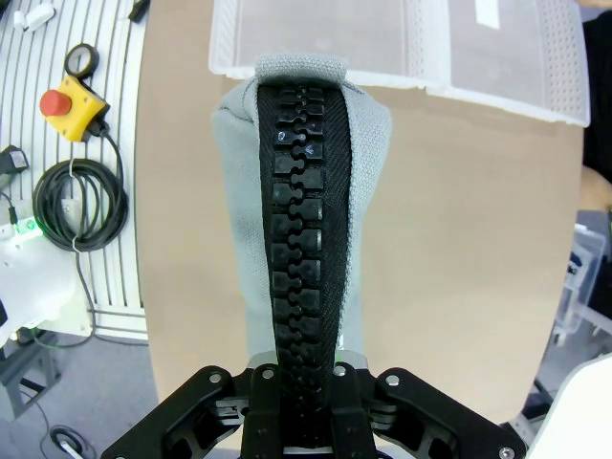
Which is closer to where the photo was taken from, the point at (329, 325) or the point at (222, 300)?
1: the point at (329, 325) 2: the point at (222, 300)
1: the point at (329, 325)
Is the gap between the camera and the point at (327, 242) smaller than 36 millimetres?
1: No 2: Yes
1: No
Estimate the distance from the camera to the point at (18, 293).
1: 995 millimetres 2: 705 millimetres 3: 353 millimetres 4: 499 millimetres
3: 353 millimetres
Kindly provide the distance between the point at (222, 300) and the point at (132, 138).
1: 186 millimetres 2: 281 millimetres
2: 281 millimetres
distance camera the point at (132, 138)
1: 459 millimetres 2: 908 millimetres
1: 459 millimetres
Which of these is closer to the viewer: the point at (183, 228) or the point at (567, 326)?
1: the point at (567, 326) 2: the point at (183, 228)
2: the point at (183, 228)
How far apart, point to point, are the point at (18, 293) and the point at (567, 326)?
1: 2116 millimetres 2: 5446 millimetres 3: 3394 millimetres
1: 2116 millimetres
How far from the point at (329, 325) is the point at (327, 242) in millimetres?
23 millimetres
